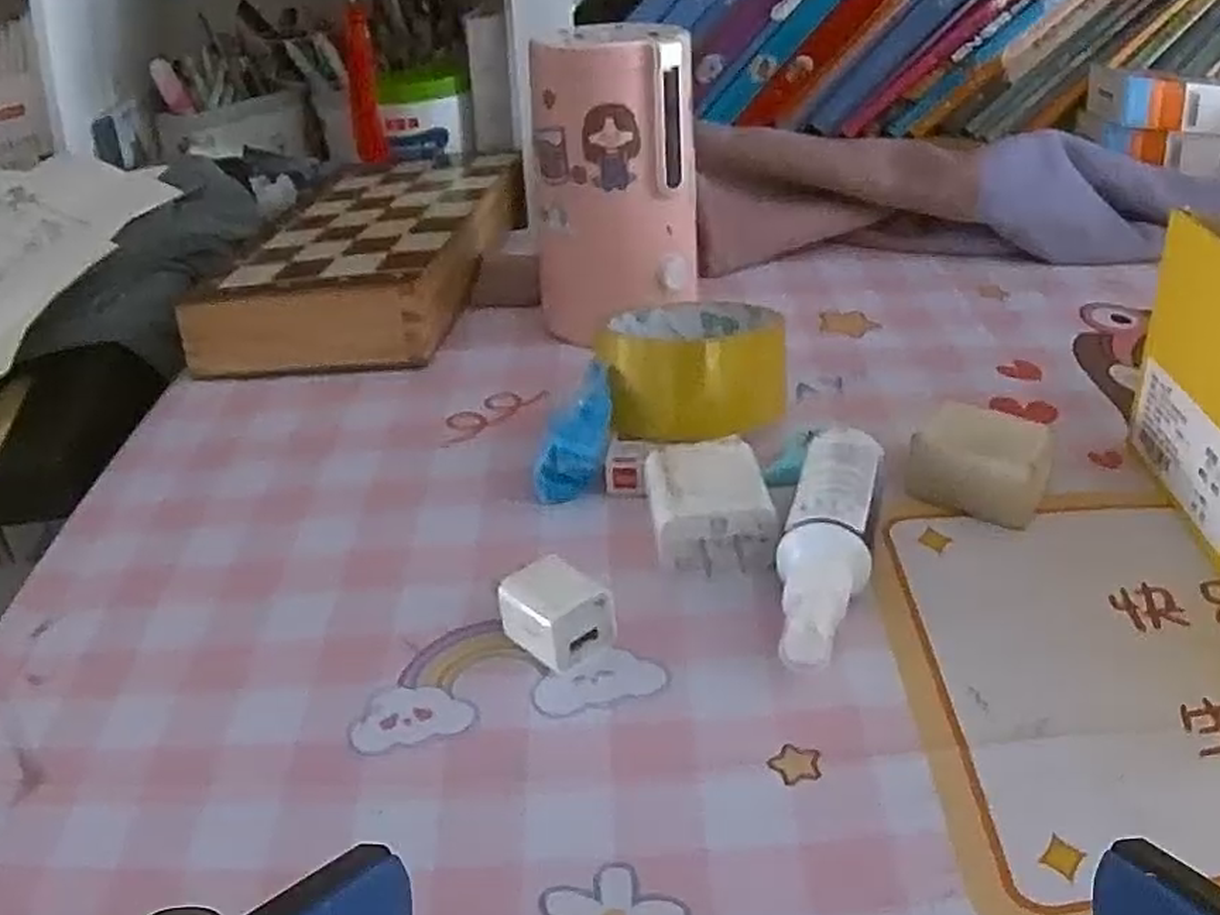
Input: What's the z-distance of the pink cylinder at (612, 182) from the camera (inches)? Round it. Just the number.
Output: 20
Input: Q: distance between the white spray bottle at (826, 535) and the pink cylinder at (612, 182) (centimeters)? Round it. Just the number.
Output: 25
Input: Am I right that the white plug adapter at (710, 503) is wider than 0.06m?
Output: No
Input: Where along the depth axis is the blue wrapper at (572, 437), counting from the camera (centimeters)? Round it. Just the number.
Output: 42
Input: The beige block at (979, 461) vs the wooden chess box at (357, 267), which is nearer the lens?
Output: beige block
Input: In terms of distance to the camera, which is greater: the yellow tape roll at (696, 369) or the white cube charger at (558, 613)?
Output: yellow tape roll
